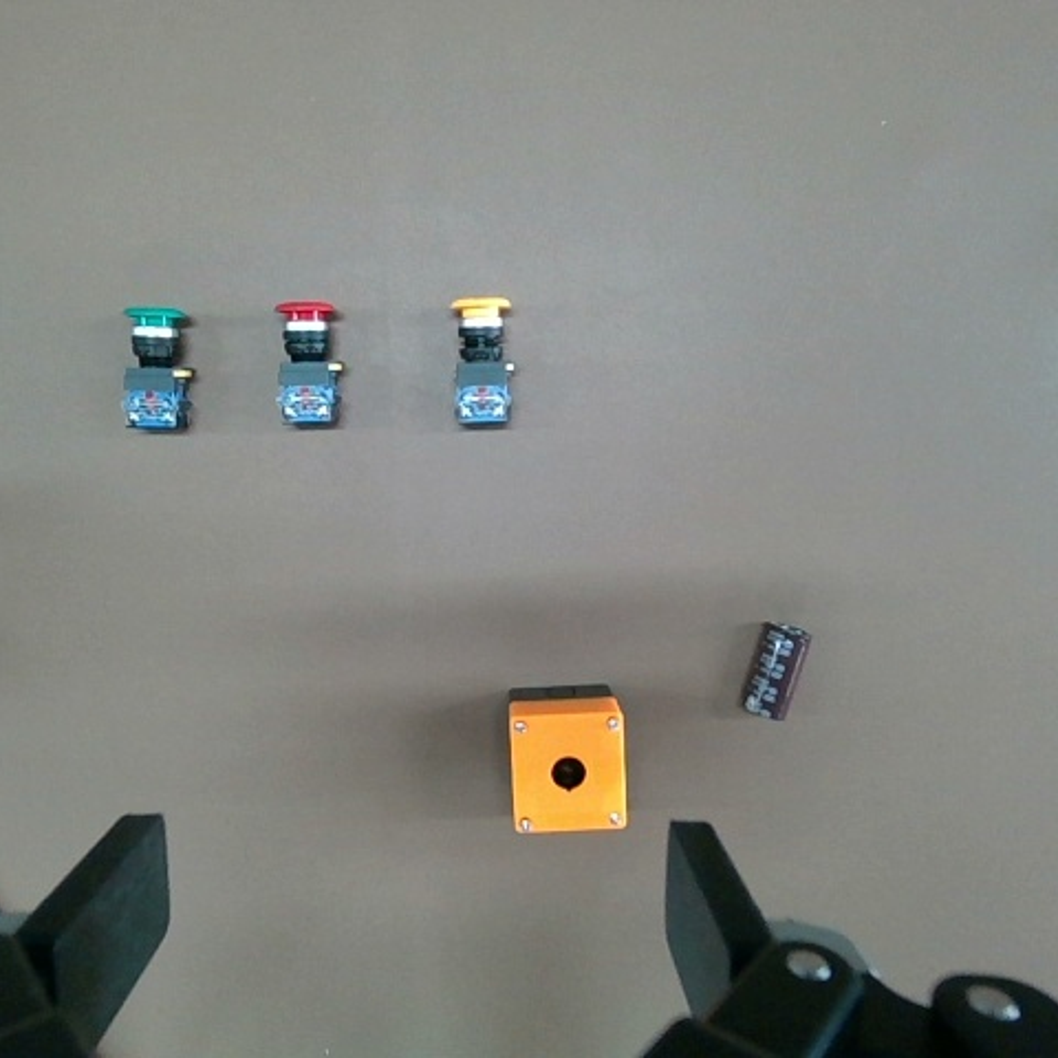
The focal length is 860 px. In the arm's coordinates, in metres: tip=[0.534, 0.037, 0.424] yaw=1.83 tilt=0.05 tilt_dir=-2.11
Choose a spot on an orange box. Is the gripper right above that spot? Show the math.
Orange box: pixel (567, 728)
Spot straight below the gripper: (480, 566)
Offset right in the image ≈ 0.055 m
Offset up in the image ≈ -0.097 m
Image right, in the arm's axes = (cos(yaw), sin(yaw)) = (cos(1.83), sin(1.83)) = (-0.256, 0.967)
Image up, in the arm's axes = (-sin(yaw), cos(yaw)) = (-0.967, -0.256)
Move = offset right × image right + offset up × image up = 0.055 × (-0.256, 0.967) + (-0.097) × (-0.967, -0.256) = (0.080, 0.078) m
New position = tip + move = (0.534, 0.037) + (0.080, 0.078) = (0.614, 0.115) m
Length of the move = √(0.080² + 0.078²) = 0.112 m
Lined up (within 0.02 m)? 0.112 ≥ 0.02, so no
